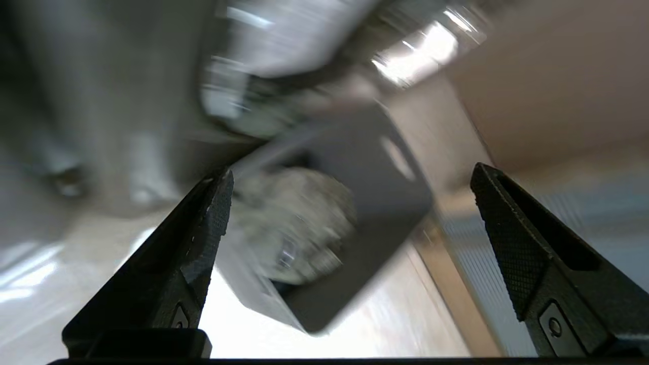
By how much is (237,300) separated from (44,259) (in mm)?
339

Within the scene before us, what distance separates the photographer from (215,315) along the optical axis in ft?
2.123

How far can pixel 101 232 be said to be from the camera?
1.955 ft

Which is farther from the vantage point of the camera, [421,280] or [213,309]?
[421,280]

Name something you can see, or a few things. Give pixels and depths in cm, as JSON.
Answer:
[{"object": "grey laundry basket", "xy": [375, 167], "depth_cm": 70.7}]

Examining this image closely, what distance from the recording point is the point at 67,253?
56.2 cm

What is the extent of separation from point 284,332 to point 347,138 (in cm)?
44.9

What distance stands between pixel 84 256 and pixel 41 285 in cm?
7.0

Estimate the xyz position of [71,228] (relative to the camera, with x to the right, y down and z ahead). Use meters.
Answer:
(-0.455, 0.079, 0.573)

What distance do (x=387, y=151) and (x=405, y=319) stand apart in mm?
524

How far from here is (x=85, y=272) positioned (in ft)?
1.863

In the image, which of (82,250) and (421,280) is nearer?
(82,250)

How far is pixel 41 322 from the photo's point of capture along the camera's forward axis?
523 mm

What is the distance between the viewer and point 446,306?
3.278 feet

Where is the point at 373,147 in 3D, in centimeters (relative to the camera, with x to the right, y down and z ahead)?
(10.1, -7.9, 69.1)

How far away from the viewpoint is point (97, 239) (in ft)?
1.934

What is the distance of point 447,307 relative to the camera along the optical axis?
0.998 m
